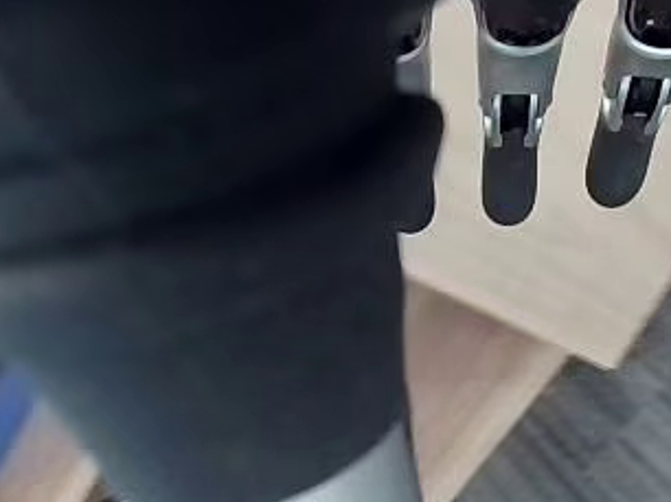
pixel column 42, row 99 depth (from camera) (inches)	1.8
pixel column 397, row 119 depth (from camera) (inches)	2.3
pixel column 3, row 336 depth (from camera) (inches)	2.0
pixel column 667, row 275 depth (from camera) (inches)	27.7
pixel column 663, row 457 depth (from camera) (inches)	24.7
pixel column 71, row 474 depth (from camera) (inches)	21.7
